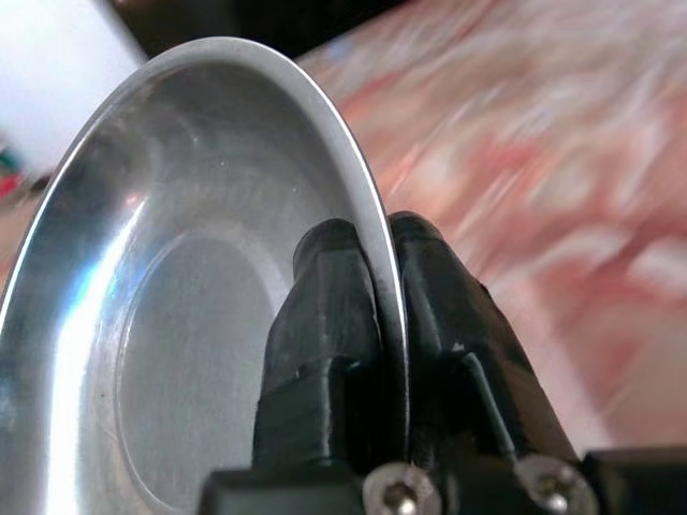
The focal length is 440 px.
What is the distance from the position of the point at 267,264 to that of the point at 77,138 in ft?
0.335

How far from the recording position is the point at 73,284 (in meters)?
0.182

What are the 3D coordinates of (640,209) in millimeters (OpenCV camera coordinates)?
(146, -20, 207)

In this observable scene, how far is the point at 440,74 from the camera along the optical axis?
0.499m

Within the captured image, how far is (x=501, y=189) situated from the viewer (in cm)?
27.1

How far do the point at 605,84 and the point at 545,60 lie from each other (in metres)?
0.097

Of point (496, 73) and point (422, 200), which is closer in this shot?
point (422, 200)

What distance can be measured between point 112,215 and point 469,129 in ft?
0.926

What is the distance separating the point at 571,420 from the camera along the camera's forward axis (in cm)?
14.9

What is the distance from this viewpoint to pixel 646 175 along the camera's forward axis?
8.72 inches

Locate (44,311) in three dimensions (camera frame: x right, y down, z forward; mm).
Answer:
(-123, 25, 179)

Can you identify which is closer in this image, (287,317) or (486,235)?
(287,317)

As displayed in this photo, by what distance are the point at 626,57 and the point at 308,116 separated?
13.47 inches

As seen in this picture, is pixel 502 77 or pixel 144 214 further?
pixel 502 77

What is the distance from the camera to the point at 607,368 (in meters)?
0.158

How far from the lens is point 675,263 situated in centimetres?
17.7

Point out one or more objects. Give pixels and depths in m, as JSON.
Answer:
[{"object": "plate", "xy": [192, 322], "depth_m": 0.146}]

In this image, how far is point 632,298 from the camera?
174mm
